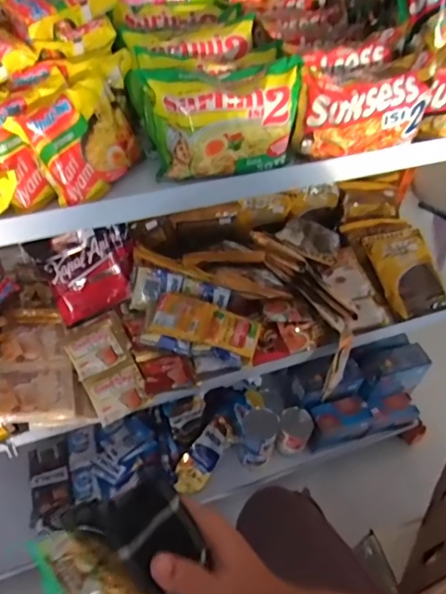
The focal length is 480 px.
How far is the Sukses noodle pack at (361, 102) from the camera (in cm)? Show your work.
Edges: (298, 113), (429, 102)
Real span: about 14.4 cm
Span in pixels = sqrt((429 - 298)^2 + (113 - 102)^2) = 131 px
Distance = focal length * real span / span in pixels = 480 * 14.4 / 131 = 52.8 cm
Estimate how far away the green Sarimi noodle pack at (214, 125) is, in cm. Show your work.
Edges: (132, 101), (301, 85)
Real span: about 18.0 cm
Span in pixels = sqrt((301 - 132)^2 + (101 - 85)^2) = 170 px
Distance = focal length * real span / span in pixels = 480 * 18.0 / 170 = 50.8 cm
